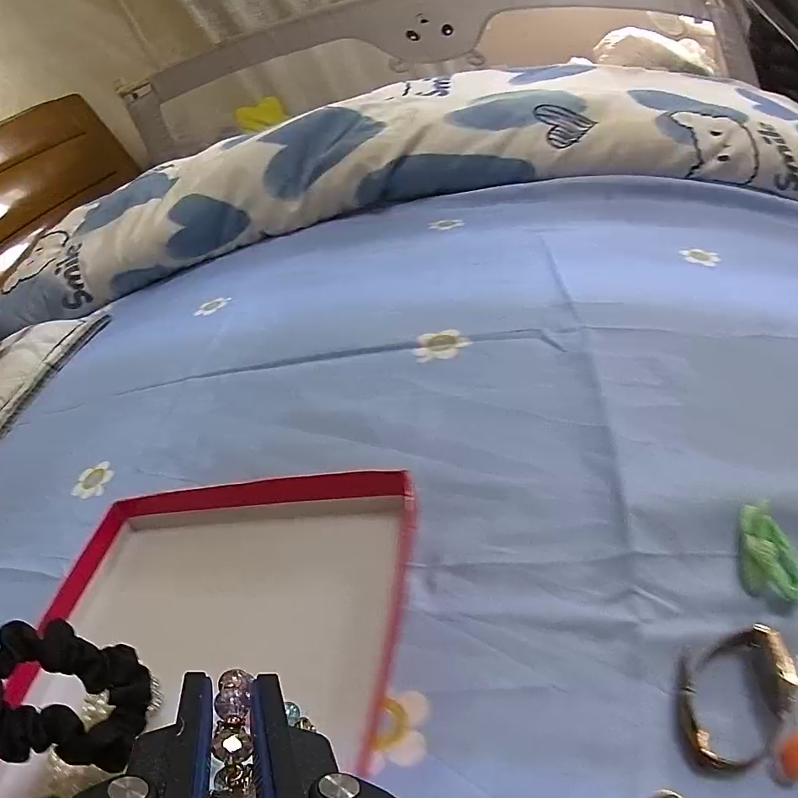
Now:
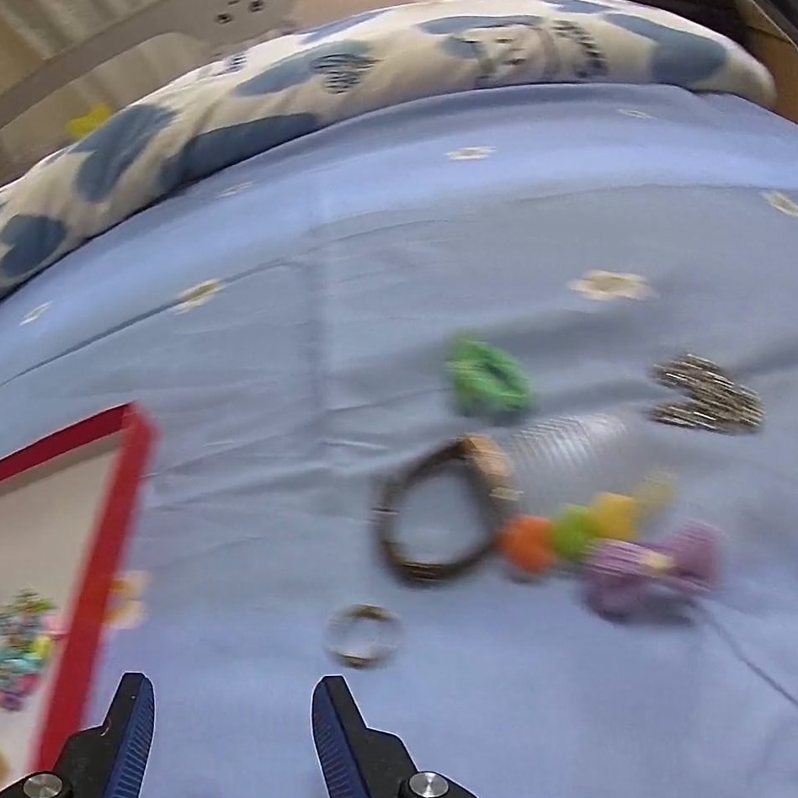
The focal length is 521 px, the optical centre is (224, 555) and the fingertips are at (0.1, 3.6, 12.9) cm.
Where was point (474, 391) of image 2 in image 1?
[770, 577]
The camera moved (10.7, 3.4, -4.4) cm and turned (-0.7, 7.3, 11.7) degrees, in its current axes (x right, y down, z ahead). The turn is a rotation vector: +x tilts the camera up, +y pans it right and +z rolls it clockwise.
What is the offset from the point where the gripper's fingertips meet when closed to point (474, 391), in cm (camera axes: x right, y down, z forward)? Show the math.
Match in image 1: (770, 577)
Lens distortion: too large to triangulate
Estimated depth ≈ 21.0 cm
Right of the camera ≈ 11.4 cm
Down from the camera ≈ -7.5 cm
Offset = (right, down, depth) - fingertips = (11.4, -7.5, 21.0) - (0.1, 3.6, 12.9) = (11.3, -11.1, 8.1) cm
Would closing now pinch that exact spot? no
